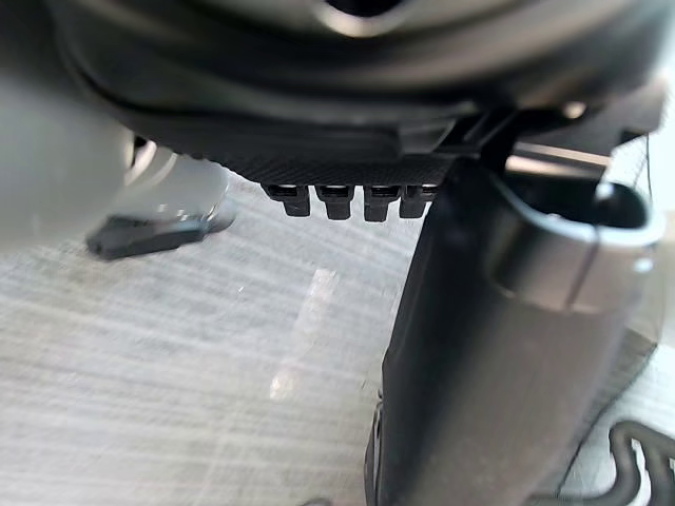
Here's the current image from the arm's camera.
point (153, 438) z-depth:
58.0 cm
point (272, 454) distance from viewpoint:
69.6 cm
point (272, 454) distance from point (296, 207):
73.4 cm
